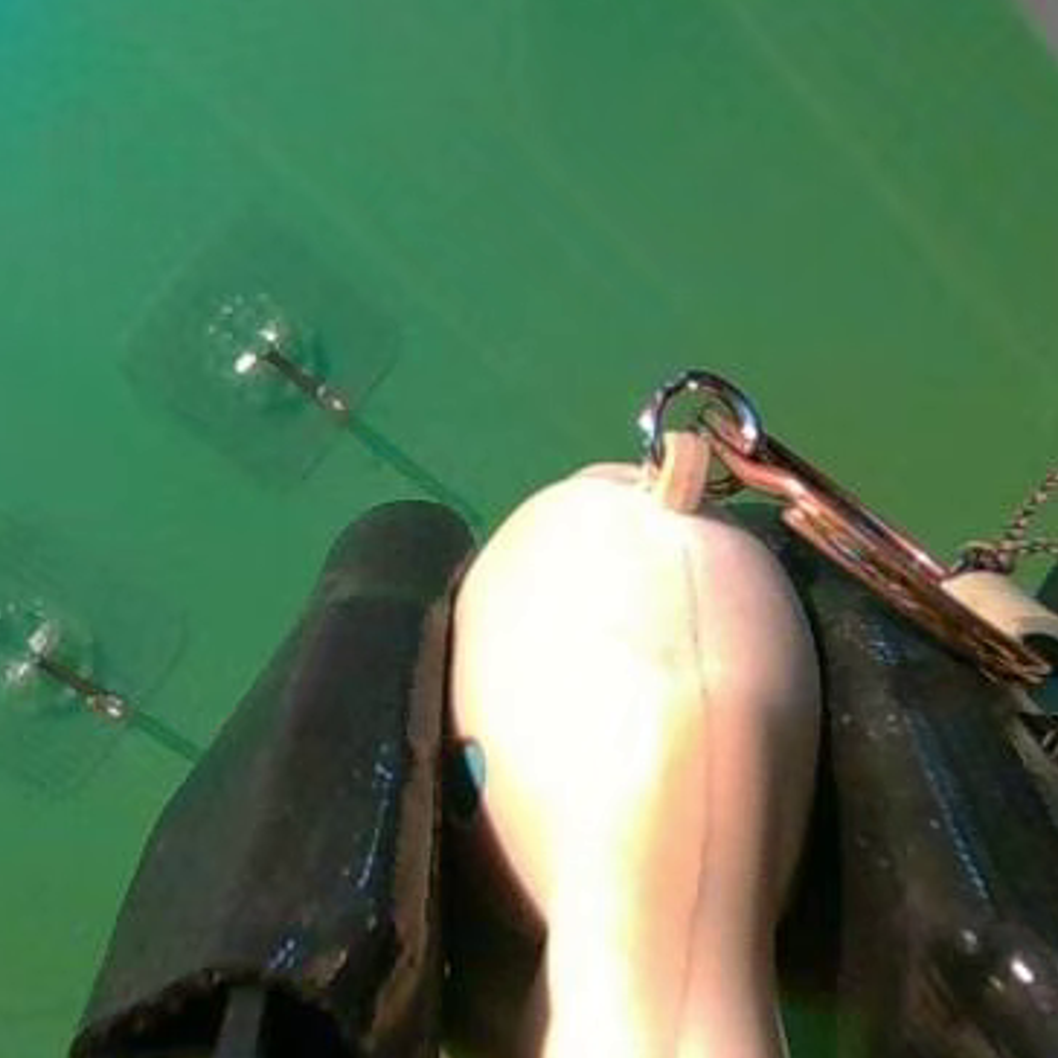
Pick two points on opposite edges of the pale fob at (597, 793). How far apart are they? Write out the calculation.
Actual size ≈ 1.9 cm
Edge pixels: (481, 793), (809, 793)
Size in the image = 809 - 481 = 328 px
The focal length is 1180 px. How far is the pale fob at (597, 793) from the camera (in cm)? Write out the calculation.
Distance = focal length * actual size / size in the image = 1180 * 1.9 / 328 = 6.8 cm
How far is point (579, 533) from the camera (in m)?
0.074
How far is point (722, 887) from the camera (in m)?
0.062
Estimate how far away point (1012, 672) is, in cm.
7.9
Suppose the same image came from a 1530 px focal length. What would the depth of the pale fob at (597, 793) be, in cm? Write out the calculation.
Distance = focal length * actual size / size in the image = 1530 * 1.9 / 328 = 8.9 cm
